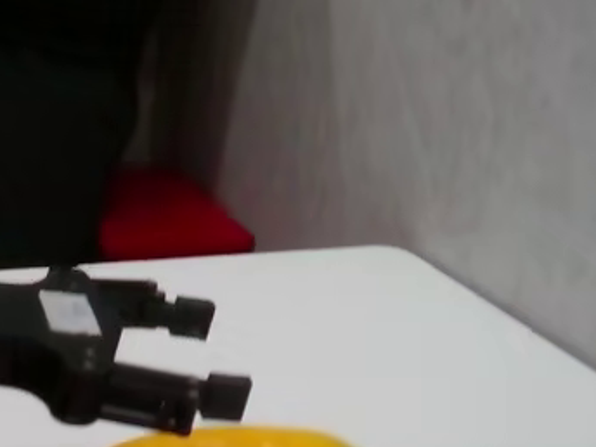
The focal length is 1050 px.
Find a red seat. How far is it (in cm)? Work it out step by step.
Position in the image: (161, 217)
Edge pixels: (104, 215), (227, 215)
Size in the image = 227 - 104 = 123 px
Physical size ≈ 16.8 cm
Depth = focal length · physical size / size in the image = 1050 · 16.8 / 123 = 143.4 cm
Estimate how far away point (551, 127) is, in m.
0.817
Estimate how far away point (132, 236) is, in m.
1.364
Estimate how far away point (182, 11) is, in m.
1.550
